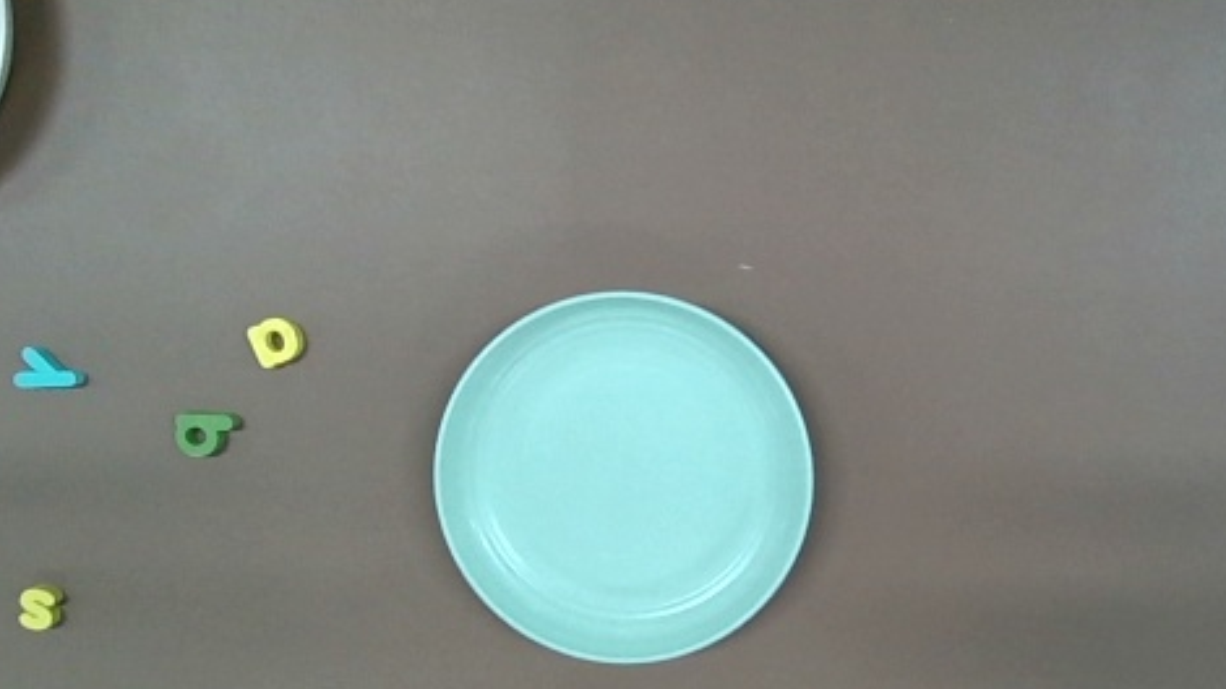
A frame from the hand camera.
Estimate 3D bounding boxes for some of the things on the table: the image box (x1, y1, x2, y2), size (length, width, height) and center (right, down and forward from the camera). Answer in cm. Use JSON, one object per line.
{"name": "turquoise plate", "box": [436, 292, 814, 663], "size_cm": [19.5, 19.4, 1.9], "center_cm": [0.6, 7.2, 54.3]}

